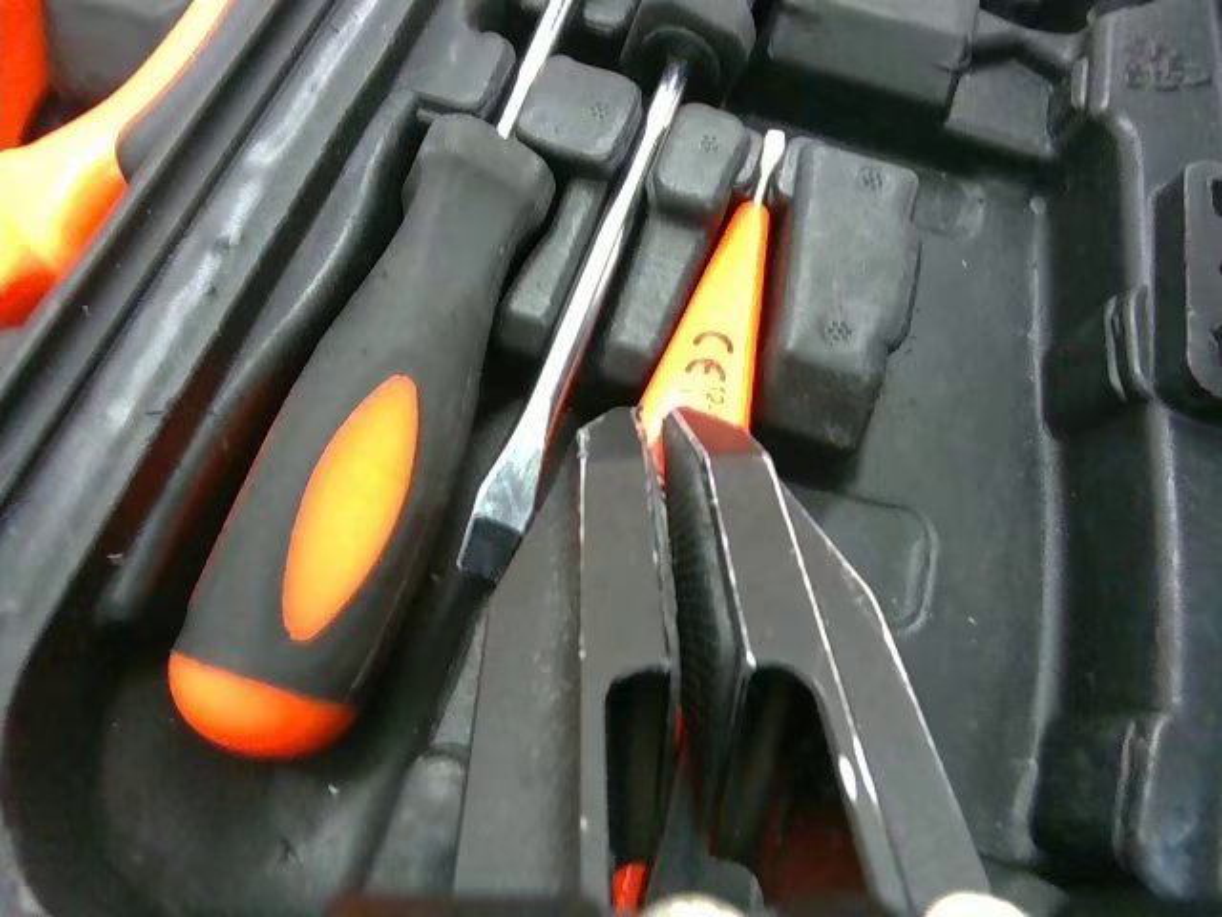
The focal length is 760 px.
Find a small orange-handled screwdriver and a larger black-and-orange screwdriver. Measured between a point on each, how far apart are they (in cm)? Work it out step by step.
Small orange-handled screwdriver: pixel (718, 323), depth: about 10.9 cm
Larger black-and-orange screwdriver: pixel (363, 499), depth: about 8.7 cm
Difference across the image: about 5.0 cm
Depth difference = 10.9 - 8.7 = 2.2 cm
Total distance = sqrt(difference across the image^2 + depth difference^2) = sqrt(5.0^2 + 2.2^2) = 5.5 cm
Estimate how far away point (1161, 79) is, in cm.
13.5
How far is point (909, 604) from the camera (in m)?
0.109
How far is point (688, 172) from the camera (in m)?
0.118
